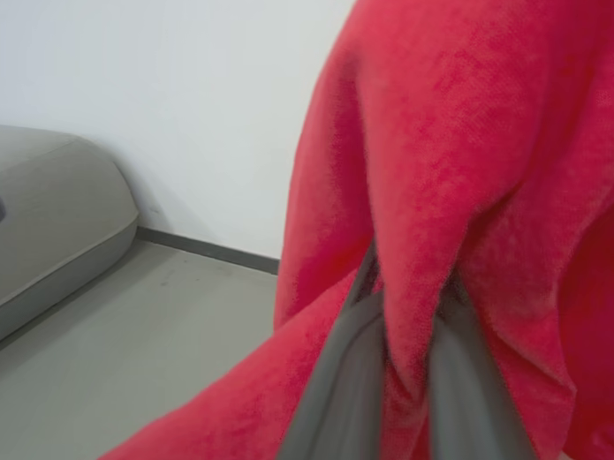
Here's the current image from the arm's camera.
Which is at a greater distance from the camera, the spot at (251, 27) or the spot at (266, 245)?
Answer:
the spot at (266, 245)
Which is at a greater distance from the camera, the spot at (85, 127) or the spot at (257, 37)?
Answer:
the spot at (85, 127)
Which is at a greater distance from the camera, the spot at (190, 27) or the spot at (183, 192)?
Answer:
the spot at (183, 192)
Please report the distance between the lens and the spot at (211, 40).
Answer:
0.685 meters
